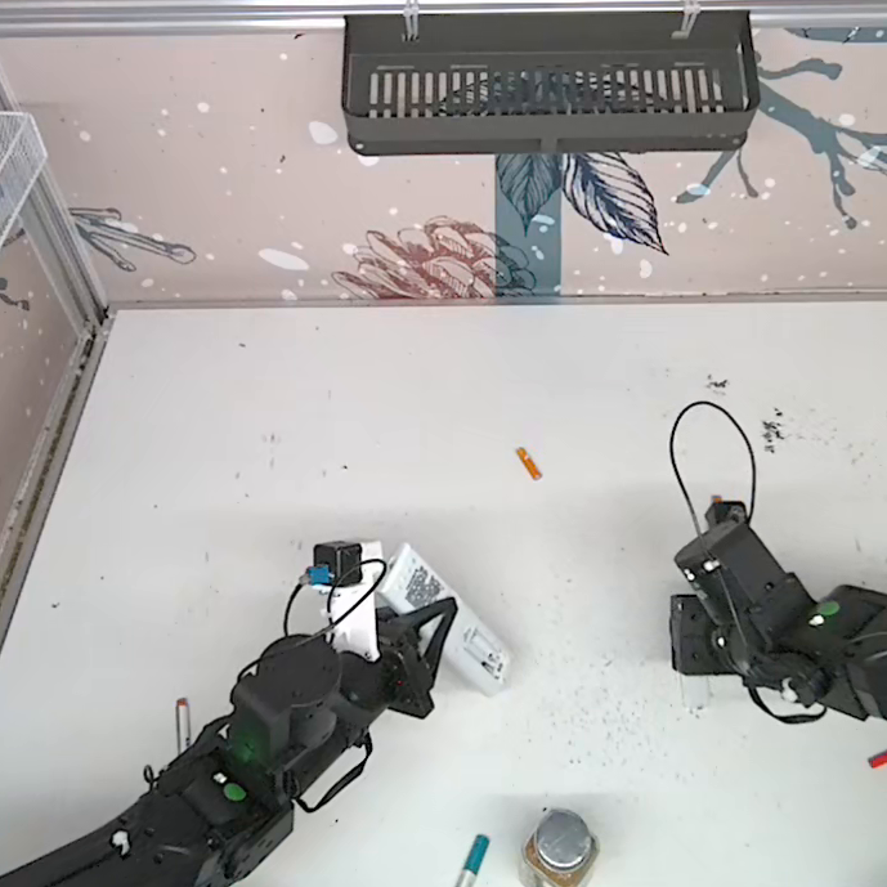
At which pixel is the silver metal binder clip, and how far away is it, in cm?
(561, 847), 70.7 cm
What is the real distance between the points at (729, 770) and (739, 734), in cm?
3.6
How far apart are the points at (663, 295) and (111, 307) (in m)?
0.764
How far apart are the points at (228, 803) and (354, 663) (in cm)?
13.7
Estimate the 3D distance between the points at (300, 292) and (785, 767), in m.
0.841
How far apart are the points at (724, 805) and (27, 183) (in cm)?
89.7
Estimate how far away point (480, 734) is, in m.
0.878
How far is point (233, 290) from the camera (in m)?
1.295
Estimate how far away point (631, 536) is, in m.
1.000
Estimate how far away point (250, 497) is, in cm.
106.6
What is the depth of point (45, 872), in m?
0.522
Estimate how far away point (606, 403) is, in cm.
113.7
